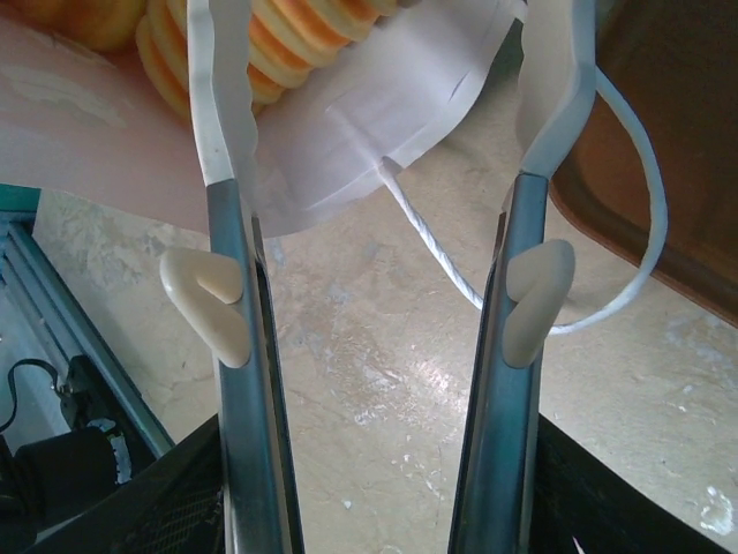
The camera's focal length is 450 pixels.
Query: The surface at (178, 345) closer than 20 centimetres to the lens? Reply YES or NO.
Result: NO
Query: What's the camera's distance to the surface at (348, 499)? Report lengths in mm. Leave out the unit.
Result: 235
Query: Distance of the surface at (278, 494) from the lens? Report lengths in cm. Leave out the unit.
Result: 7.1
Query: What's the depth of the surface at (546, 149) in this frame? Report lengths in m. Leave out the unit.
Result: 0.089
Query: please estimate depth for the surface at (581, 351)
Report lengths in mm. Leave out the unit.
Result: 166
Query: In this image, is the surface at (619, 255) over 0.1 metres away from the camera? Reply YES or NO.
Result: YES
